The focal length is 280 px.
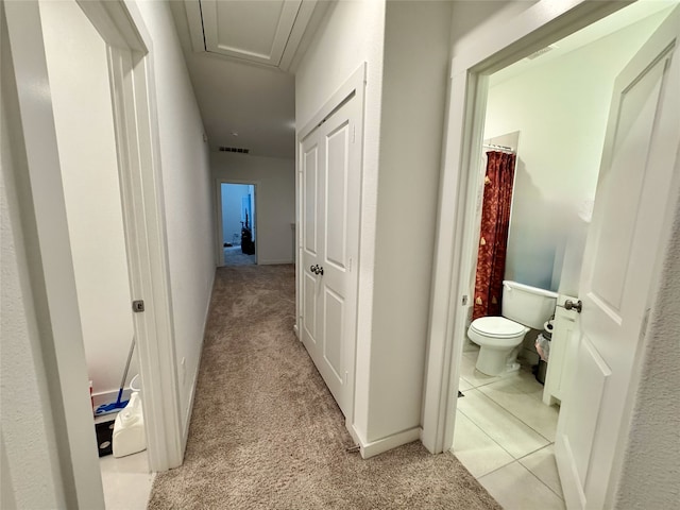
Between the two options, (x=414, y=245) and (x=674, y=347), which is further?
(x=414, y=245)

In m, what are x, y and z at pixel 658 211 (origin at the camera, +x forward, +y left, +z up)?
(0.77, -0.89, 0.12)

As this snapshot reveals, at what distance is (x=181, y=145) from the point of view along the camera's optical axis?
2.00 m

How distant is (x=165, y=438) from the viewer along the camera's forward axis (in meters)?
1.33

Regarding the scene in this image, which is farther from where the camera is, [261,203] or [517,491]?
[261,203]

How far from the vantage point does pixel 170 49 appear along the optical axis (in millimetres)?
1645

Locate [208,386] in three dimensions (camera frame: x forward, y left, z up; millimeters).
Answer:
(2012, 953, -953)

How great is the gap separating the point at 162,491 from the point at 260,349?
133 centimetres

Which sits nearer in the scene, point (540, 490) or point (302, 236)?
point (540, 490)

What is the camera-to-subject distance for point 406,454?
4.87 feet

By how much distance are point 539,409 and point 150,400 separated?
2.34m

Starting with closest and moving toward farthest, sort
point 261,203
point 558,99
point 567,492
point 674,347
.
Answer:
1. point 674,347
2. point 567,492
3. point 558,99
4. point 261,203

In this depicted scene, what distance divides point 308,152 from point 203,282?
1991 mm

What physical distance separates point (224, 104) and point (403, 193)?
2.94 metres

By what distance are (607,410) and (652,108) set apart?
104cm

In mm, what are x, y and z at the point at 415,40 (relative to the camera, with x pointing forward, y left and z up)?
(1213, -333, 938)

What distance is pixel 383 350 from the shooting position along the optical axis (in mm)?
1397

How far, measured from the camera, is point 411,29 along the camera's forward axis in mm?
1195

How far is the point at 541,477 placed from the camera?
1378 millimetres

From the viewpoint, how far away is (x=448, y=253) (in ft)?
4.35

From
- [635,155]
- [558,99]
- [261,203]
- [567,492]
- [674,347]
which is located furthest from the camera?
[261,203]

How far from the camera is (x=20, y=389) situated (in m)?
0.41

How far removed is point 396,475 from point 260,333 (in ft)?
6.29
